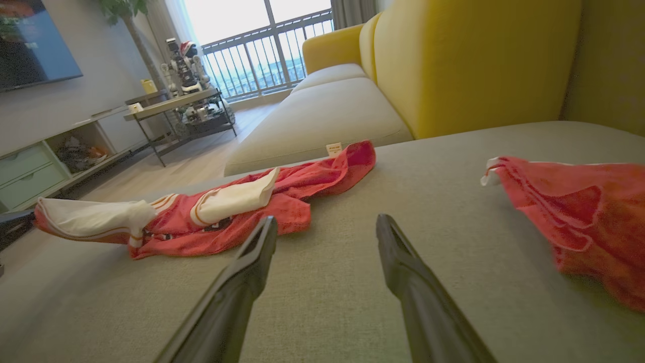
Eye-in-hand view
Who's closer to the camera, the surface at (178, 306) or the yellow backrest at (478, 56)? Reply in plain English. Of the yellow backrest at (478, 56) and the surface at (178, 306), the one nearer the lens is the surface at (178, 306).
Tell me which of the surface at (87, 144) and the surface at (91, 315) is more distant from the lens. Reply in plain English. Of the surface at (87, 144) and the surface at (91, 315), the one farther from the camera is the surface at (87, 144).
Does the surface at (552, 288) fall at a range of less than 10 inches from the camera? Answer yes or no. yes
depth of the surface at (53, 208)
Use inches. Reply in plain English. The image puts the surface at (53, 208) at a depth of 11.5 inches.
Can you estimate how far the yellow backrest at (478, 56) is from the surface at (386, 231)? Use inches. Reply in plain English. The real-world distance between the surface at (386, 231) and the yellow backrest at (478, 56) is approximately 22.8 inches.
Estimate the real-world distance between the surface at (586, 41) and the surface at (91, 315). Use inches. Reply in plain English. Going straight from the surface at (586, 41) to the surface at (91, 315) covers 35.4 inches.
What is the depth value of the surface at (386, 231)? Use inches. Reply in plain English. The z-distance from the camera to the surface at (386, 231) is 3.7 inches.
